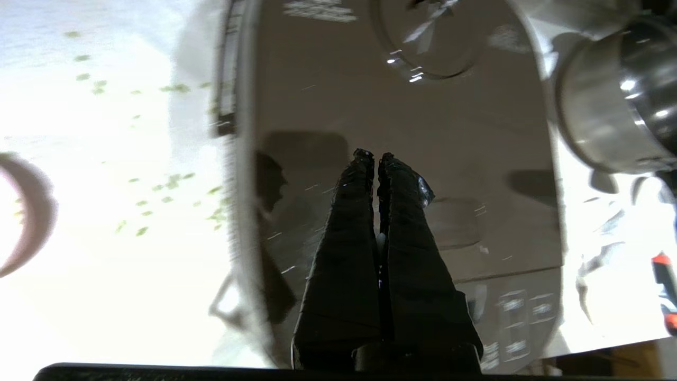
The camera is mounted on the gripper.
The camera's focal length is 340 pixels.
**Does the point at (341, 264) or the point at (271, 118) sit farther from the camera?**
point at (271, 118)

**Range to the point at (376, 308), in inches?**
3.1

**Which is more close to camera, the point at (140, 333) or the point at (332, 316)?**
point at (332, 316)

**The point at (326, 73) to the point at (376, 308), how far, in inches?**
8.0

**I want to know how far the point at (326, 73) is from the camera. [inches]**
9.7

